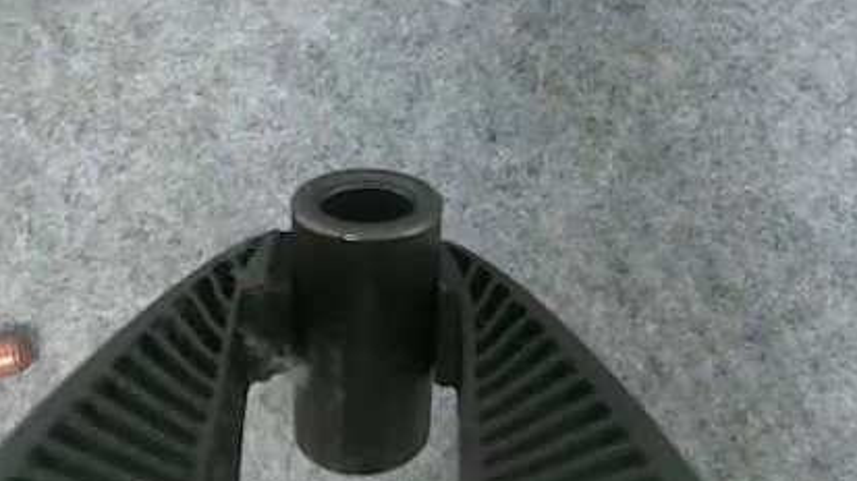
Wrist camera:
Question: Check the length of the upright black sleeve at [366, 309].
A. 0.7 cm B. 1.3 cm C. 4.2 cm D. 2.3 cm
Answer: C.

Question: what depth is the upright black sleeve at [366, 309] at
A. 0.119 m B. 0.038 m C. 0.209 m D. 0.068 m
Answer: A.

